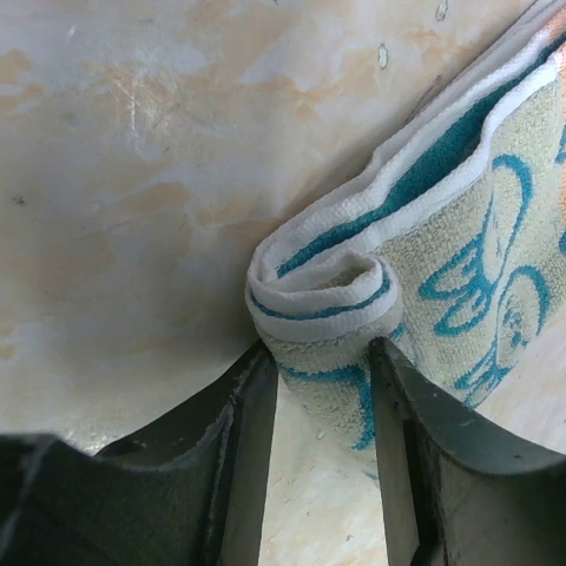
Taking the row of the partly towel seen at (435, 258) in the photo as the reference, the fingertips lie below it.
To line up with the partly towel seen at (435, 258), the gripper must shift right.
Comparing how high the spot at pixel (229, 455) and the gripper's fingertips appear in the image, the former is lower.
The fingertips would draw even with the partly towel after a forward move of 2.1 centimetres.
